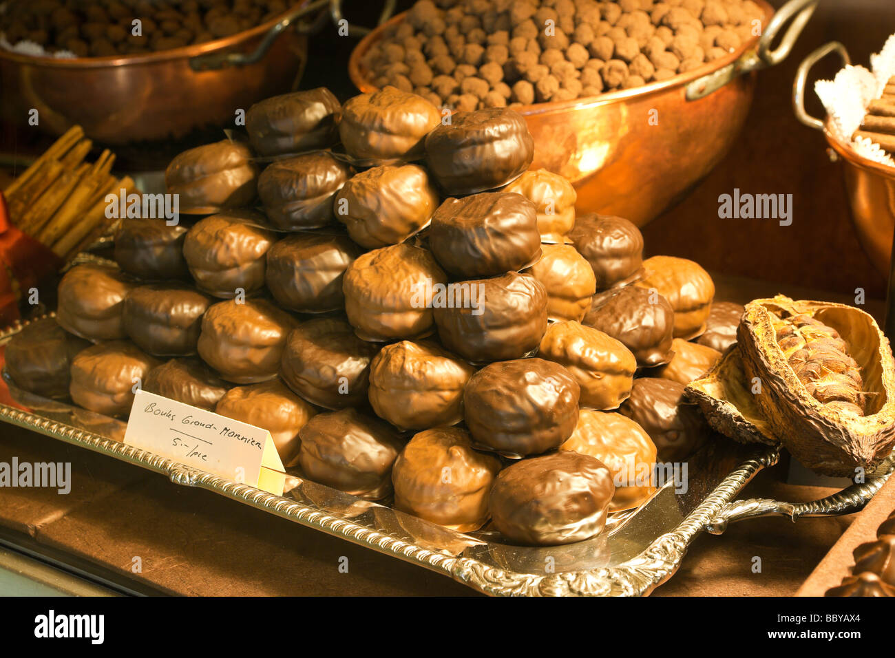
the handwritten price card size along longest axis (centimetres)	8.6
distance from the handwritten price card at <205, 440> to the dried cocoa pod husk at <730, 401> (centimetres)	27.6
measured depth of the dried cocoa pod husk at <730, 401> (centimetres)	70.9
estimated depth of the handwritten price card (centimetres)	70.8
